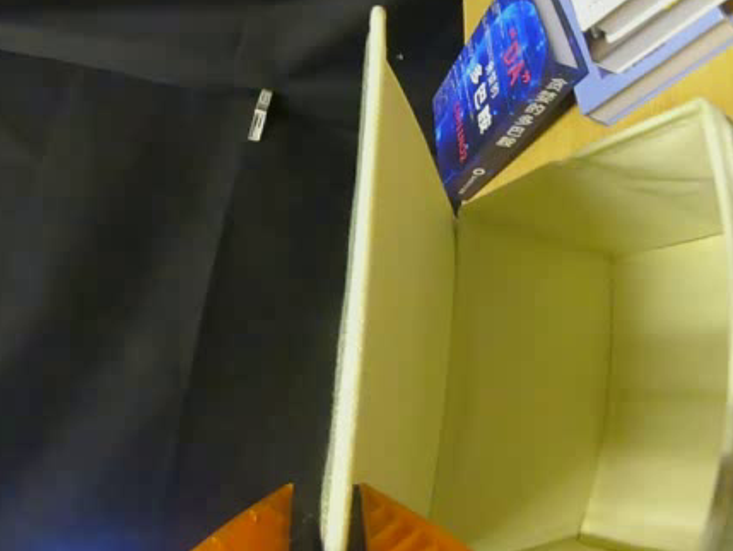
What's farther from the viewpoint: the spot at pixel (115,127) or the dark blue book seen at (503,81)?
The more distant is the spot at pixel (115,127).
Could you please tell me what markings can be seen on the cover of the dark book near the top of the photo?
The cover has red and white lettering over a glowing blue design.
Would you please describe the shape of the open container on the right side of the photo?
It is shaped like a rectangular box with an open top.
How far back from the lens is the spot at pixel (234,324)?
It's roughly 99.4 centimeters from the lens.
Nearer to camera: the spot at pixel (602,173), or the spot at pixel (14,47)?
The spot at pixel (602,173), by the look of it.
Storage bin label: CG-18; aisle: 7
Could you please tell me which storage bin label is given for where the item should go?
Storage bin CG-18
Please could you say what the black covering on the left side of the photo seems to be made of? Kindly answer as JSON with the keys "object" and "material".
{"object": "black covering", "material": "fabric"}
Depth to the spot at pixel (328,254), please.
I'd say 107.4 centimeters.
